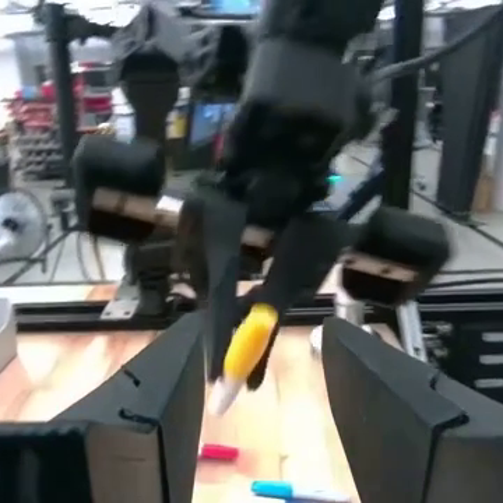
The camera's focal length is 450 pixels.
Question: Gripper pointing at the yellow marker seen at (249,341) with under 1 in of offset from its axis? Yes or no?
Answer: no

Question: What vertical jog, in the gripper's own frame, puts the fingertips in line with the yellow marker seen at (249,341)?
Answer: down 4.0 cm

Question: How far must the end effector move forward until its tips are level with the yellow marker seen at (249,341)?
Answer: ~6.4 cm

